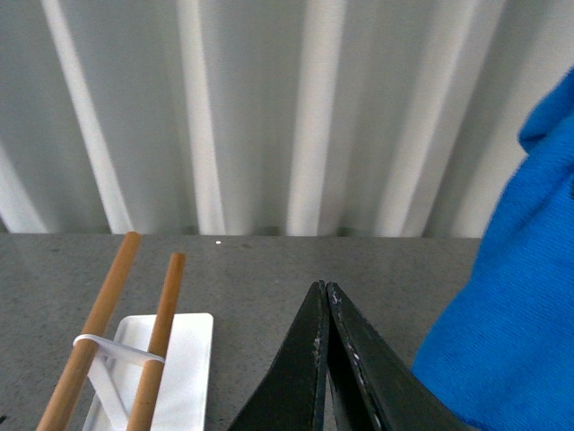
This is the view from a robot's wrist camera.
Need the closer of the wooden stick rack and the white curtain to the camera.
the wooden stick rack
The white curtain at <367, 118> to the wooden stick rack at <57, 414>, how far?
18.5 inches
